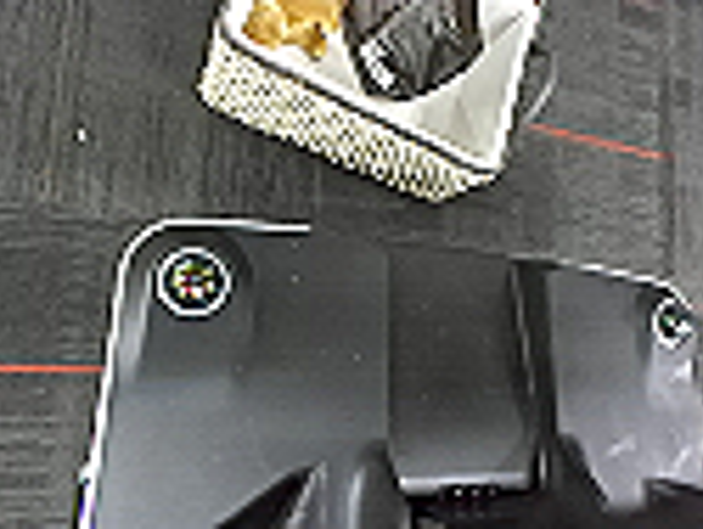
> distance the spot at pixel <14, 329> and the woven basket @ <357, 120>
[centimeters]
47.3 centimeters
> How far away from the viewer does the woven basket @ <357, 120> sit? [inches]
24.7 inches
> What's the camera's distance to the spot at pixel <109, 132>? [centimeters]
66.7 centimeters
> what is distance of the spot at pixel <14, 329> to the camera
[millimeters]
611 millimeters
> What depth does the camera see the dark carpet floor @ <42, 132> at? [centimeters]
64.1 centimeters
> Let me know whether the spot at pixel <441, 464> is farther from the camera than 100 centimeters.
no
